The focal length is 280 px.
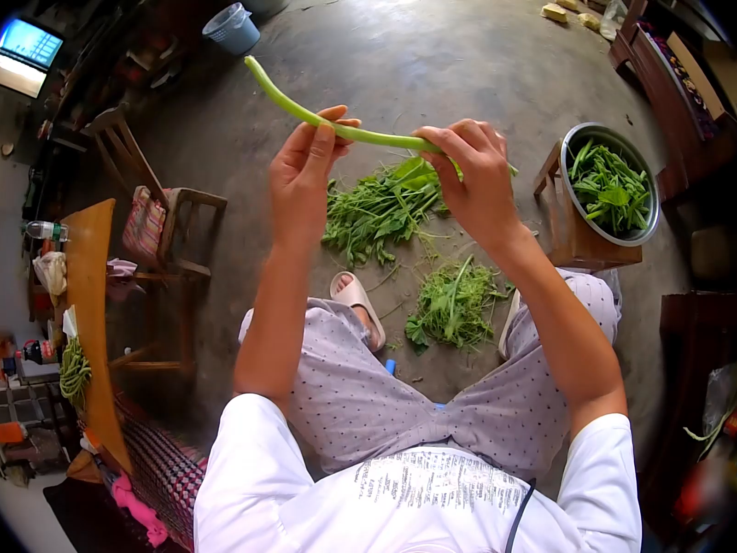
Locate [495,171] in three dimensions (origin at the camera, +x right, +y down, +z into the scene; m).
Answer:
(0.109, -0.090, 0.215)

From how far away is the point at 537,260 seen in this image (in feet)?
0.79

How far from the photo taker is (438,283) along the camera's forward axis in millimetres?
793

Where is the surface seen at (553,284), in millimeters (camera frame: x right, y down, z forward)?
(180, 8, 233)

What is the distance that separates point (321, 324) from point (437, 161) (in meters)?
0.33

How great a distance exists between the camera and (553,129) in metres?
0.74

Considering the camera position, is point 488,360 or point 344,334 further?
point 488,360

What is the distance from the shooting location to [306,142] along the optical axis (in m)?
0.23

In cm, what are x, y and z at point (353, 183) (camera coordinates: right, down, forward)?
(-4.7, -30.2, 89.1)

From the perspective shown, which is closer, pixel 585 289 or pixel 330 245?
pixel 585 289

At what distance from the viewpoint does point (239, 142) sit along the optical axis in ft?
3.48

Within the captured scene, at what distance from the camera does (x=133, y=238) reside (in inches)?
33.64

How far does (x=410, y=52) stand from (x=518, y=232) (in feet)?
3.51

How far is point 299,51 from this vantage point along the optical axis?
3.261ft

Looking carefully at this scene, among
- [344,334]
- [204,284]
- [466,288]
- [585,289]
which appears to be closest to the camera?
[585,289]

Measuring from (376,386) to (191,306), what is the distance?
951 millimetres

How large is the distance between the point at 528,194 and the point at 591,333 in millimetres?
675

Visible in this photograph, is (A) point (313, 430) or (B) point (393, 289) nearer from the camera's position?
(A) point (313, 430)

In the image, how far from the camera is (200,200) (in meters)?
0.90

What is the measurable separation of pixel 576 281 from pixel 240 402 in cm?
45.5

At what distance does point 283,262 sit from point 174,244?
828mm

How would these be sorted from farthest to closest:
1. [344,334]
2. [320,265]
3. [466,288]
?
1. [320,265]
2. [466,288]
3. [344,334]

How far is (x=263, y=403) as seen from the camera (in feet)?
1.00
